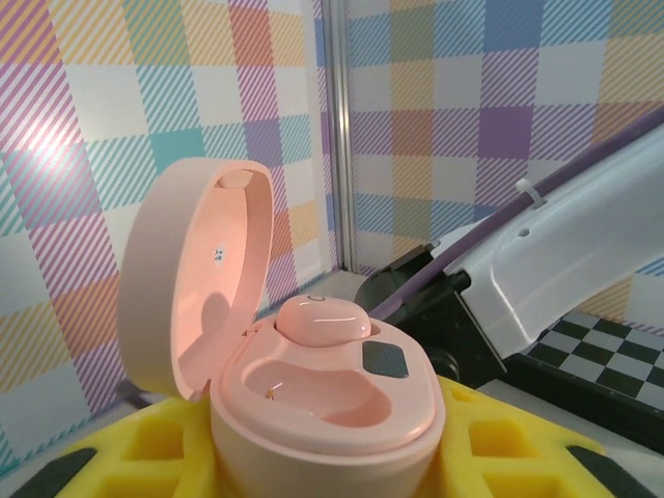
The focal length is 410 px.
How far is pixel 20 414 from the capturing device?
48.2 cm

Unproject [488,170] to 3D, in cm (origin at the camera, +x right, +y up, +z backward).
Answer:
(29.7, 14.6, -74.3)

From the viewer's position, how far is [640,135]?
200mm

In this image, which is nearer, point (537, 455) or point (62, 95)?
point (537, 455)

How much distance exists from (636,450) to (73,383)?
2.190ft

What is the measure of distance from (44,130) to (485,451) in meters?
0.556

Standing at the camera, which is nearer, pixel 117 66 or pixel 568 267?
pixel 568 267

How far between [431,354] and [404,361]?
11.9cm

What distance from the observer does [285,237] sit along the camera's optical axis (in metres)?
0.825

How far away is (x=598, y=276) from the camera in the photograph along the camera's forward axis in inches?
7.57

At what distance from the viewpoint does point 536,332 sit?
0.656 feet

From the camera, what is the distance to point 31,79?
447 millimetres

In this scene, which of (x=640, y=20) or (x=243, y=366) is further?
(x=640, y=20)

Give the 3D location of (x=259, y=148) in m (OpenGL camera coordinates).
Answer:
(-0.119, 0.182, -0.732)

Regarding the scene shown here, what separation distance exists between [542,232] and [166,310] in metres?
0.183

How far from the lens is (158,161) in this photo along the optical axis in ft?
1.902

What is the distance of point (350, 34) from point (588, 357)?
71.0cm

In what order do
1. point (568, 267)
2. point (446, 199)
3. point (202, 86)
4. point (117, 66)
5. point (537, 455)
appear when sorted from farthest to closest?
point (446, 199) → point (202, 86) → point (117, 66) → point (568, 267) → point (537, 455)

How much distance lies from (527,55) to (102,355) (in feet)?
2.577

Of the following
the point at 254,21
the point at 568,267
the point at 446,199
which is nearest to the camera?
the point at 568,267

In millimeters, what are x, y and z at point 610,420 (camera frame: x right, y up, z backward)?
(318, -190, -451)

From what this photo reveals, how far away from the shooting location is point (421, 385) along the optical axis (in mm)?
70

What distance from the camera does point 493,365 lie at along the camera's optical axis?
20.0cm
